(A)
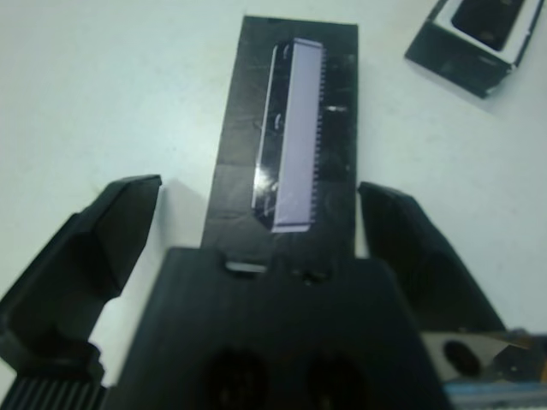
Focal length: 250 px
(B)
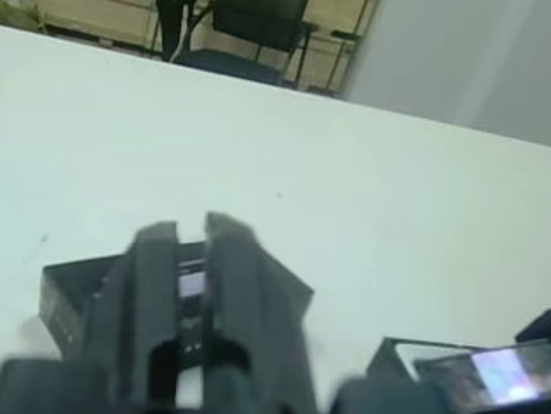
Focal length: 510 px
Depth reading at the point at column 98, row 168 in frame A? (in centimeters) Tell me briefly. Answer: Depth: 12.2 cm.
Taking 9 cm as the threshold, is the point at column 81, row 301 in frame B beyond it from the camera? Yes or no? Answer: yes
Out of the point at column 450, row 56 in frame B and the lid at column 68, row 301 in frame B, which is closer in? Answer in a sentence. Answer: The lid at column 68, row 301 in frame B is the nearer one.
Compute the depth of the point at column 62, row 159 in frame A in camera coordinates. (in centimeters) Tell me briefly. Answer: About 12.2 cm from the camera.
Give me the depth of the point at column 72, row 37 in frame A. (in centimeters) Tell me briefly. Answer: 14.5 cm or so.
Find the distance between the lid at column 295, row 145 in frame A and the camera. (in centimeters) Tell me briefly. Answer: Depth: 9.8 cm.
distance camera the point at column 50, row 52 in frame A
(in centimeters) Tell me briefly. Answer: 14.1 cm from the camera.
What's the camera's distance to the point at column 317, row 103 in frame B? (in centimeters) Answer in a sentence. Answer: It's about 70.0 cm away.
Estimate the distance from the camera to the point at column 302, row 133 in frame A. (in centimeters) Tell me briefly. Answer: Looks like 10.0 cm.
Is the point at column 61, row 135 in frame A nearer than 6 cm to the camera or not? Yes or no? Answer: no
